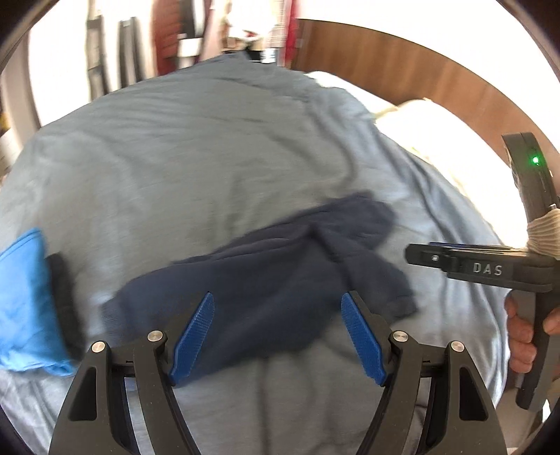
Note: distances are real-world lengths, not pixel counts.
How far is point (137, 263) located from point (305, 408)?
279 millimetres

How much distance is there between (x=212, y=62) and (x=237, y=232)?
116.5 cm

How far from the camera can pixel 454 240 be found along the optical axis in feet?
1.06

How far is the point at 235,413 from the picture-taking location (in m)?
0.17

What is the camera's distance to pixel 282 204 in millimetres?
339

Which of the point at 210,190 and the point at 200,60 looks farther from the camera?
the point at 200,60

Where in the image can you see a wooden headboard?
(402, 70)

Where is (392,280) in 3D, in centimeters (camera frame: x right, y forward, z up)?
(16.9, 27.8, -6.2)

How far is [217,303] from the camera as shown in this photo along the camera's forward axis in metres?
0.23

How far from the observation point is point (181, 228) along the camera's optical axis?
0.965 ft

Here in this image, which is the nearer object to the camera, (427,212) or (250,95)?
(427,212)

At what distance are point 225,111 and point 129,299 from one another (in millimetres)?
552

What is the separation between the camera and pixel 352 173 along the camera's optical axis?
16.15 inches

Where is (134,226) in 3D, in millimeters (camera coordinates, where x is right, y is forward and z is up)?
(-222, 283, 18)

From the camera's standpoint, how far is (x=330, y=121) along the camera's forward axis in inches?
21.21

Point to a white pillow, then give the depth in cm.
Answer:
(437, 140), 43.3 cm

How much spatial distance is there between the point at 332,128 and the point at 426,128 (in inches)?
11.45

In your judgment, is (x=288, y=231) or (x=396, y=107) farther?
(x=396, y=107)

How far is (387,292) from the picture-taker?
26.7 cm

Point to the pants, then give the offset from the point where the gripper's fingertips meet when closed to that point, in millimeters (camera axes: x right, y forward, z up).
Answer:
(266,290), offset (-13, 118, -27)
